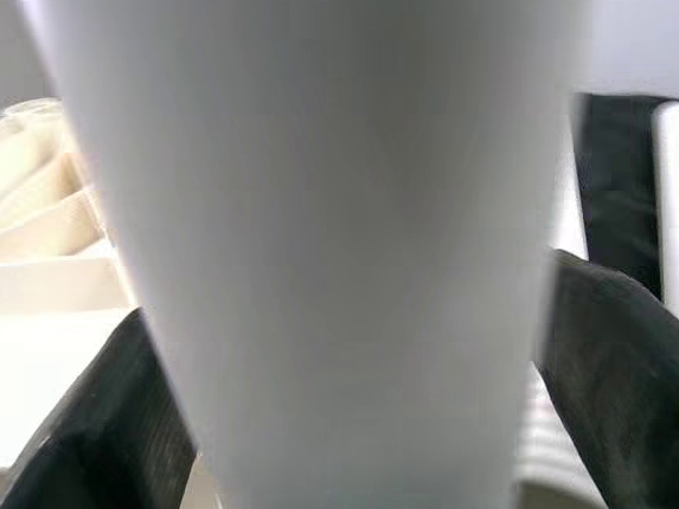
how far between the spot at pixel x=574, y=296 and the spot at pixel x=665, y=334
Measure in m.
Roughly 0.013 meters
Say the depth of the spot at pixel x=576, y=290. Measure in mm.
Roughly 73 millimeters
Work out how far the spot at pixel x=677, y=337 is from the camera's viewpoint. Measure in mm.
Roughly 64 millimeters
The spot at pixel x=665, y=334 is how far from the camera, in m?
Roughly 0.064 meters
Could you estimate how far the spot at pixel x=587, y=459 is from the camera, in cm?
Roughly 7.3 centimeters
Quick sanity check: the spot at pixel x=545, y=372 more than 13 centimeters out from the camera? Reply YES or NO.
NO
